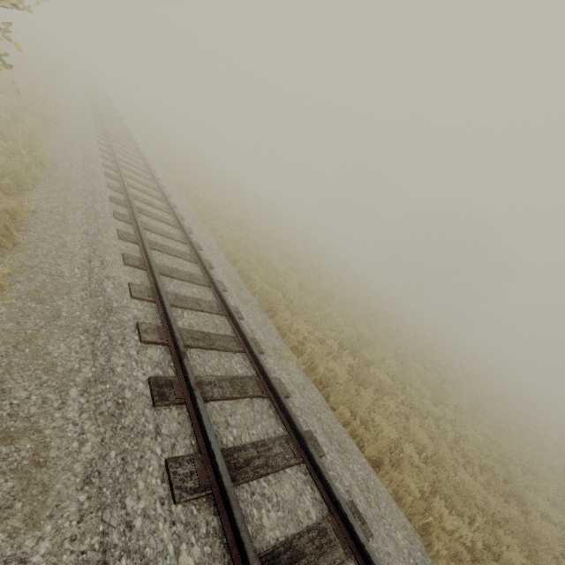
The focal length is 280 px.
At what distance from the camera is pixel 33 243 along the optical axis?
15.9 feet

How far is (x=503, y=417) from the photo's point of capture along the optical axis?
611 inches

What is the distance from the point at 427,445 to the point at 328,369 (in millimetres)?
3210

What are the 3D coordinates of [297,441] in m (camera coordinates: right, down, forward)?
(0.23, 2.39, 4.24)

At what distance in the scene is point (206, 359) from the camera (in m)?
4.69

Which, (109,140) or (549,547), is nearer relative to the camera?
(549,547)

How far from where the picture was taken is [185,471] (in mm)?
2961

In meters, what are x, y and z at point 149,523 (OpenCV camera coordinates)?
(-1.17, 2.13, 2.49)

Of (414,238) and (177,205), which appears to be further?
(414,238)

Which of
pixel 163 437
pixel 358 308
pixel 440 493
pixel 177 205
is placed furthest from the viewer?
pixel 358 308

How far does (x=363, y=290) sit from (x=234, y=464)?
2112cm

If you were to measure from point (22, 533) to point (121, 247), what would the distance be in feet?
16.3

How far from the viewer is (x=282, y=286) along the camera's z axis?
11.1 m

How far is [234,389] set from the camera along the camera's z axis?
14.5 ft

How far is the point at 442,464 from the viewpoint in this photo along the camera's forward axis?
7.19 metres

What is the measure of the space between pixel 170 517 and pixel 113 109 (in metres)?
29.9

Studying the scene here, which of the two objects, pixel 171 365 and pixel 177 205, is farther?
pixel 177 205

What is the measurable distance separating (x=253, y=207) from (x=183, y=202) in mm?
15227

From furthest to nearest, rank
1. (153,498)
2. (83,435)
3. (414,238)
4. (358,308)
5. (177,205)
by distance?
(414,238), (358,308), (177,205), (83,435), (153,498)

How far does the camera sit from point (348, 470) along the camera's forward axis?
15.5 feet
